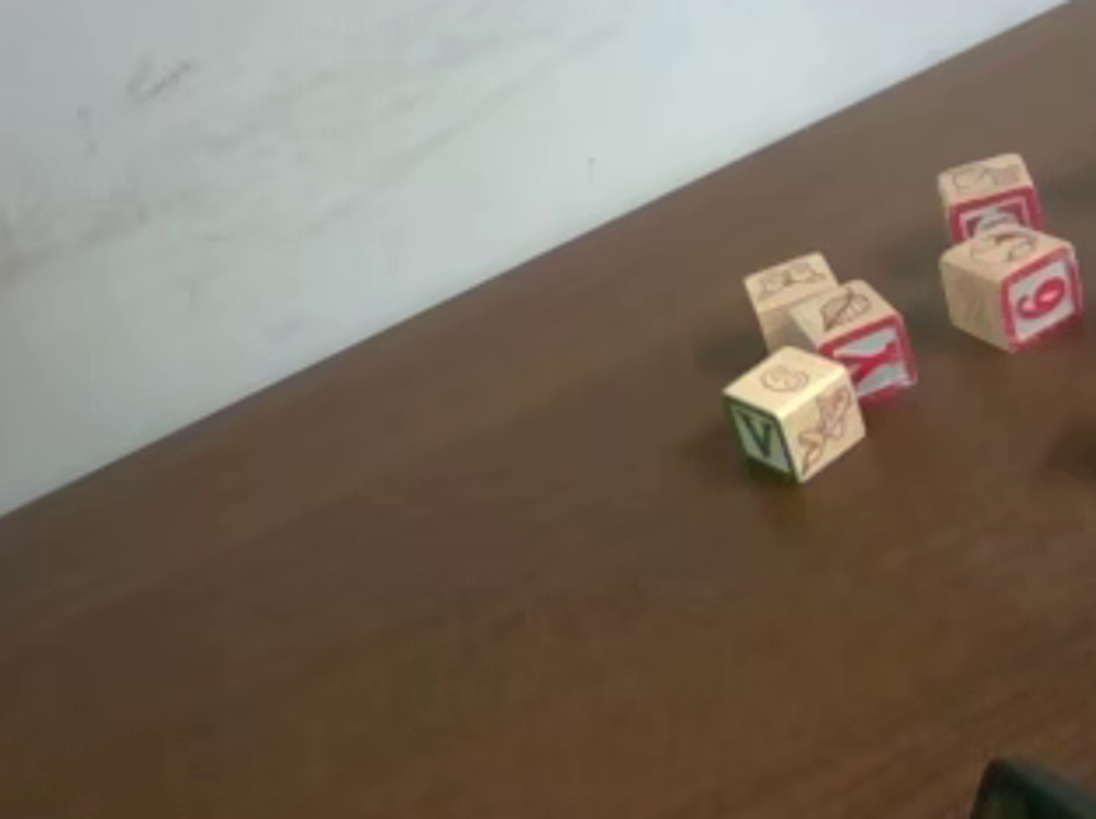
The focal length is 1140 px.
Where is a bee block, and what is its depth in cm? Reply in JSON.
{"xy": [789, 404], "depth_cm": 36.9}
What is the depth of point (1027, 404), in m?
0.36
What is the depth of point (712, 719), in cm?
31.6
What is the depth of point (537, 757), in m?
0.33
